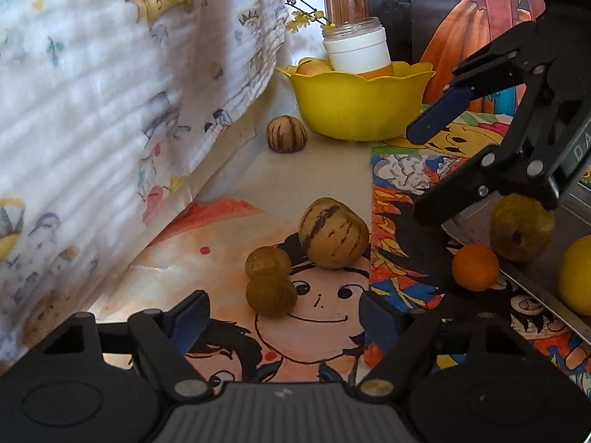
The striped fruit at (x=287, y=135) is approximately 5.1 centimetres in width.
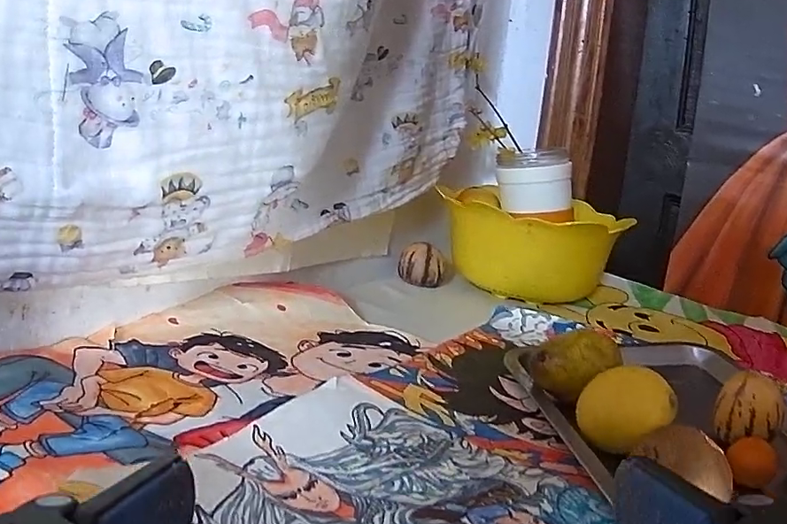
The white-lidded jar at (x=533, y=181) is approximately 7.8 centimetres in width.
